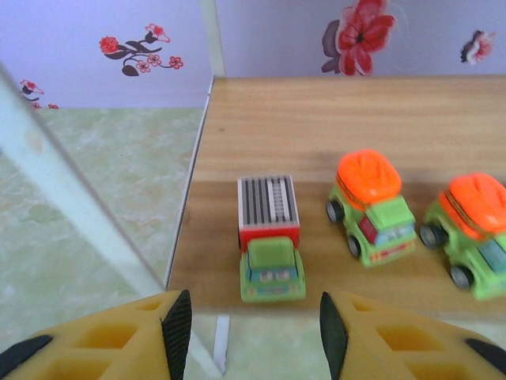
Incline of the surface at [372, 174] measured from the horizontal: 4 degrees
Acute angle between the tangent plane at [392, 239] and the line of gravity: 15 degrees
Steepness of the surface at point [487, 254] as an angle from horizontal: 70 degrees
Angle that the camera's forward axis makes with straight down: 39 degrees
